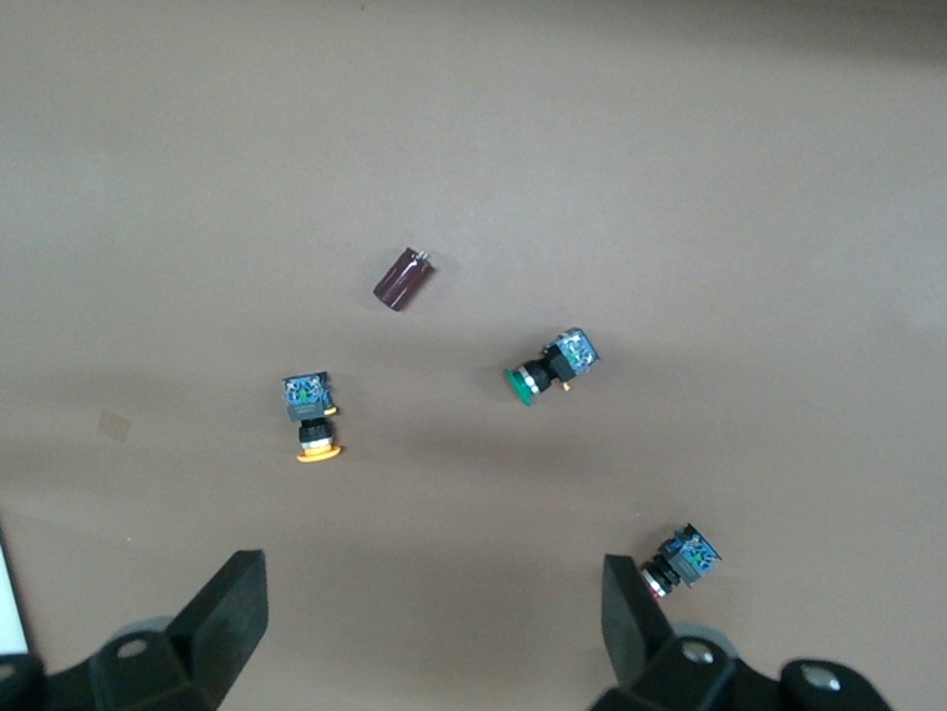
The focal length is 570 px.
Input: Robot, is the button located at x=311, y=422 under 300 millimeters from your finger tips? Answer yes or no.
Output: no
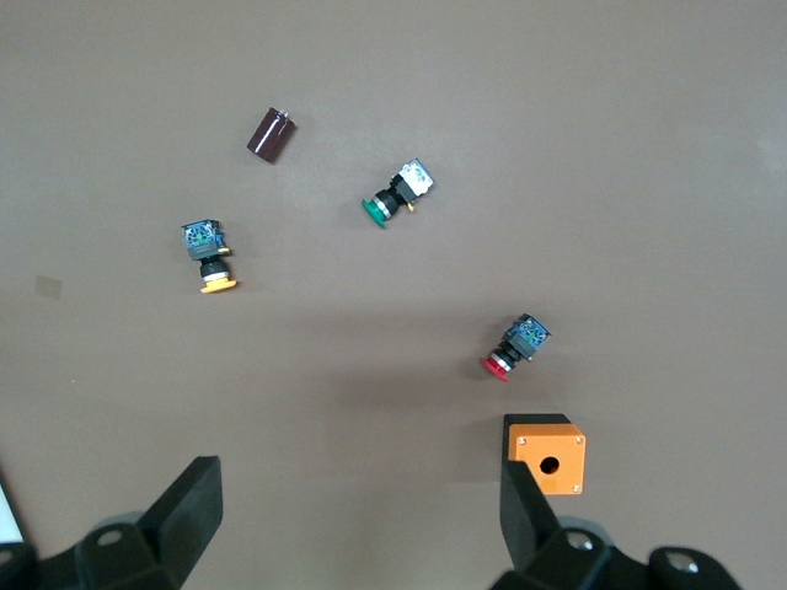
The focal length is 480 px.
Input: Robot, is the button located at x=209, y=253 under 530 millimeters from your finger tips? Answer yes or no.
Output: yes
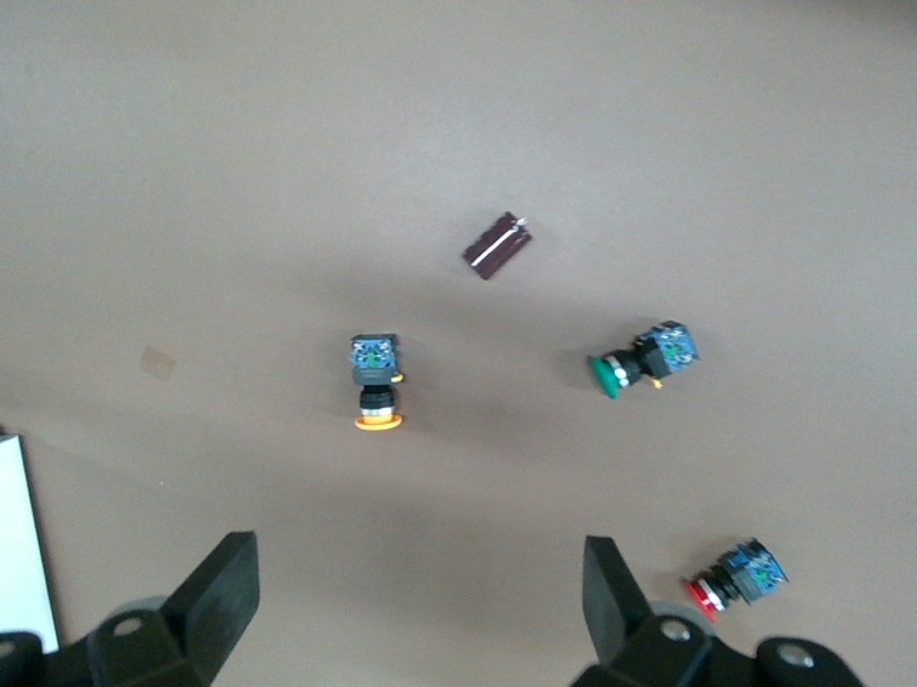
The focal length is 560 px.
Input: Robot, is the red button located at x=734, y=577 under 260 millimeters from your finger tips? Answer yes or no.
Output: no
